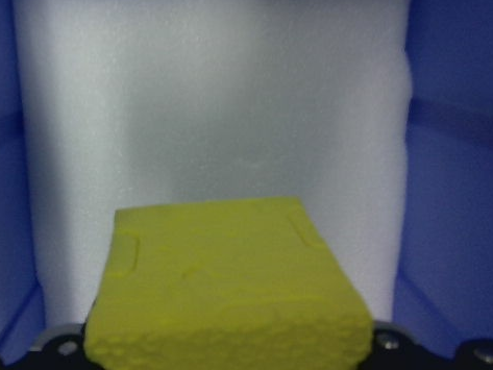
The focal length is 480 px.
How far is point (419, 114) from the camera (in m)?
0.201
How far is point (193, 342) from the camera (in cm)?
10.8
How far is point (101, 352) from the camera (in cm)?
10.6
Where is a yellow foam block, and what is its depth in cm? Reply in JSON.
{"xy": [226, 285], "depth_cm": 12.1}
